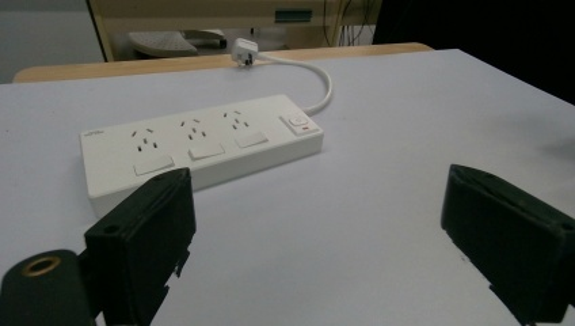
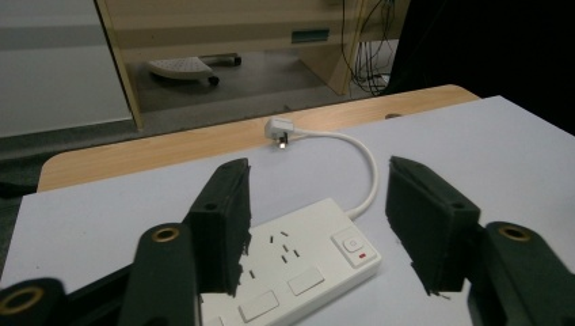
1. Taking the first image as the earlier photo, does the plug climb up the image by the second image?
no
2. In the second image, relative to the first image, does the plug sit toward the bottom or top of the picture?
bottom
